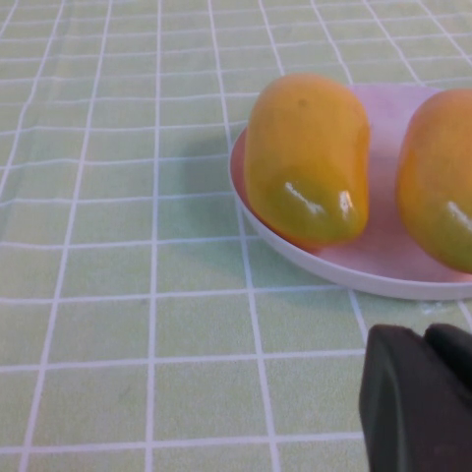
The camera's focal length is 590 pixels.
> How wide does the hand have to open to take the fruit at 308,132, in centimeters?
Around 6.0 cm
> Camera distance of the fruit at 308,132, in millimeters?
Around 291 mm
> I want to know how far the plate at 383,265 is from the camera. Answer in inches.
Around 11.6 in
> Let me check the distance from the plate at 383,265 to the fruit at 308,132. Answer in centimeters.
Around 7.5 cm
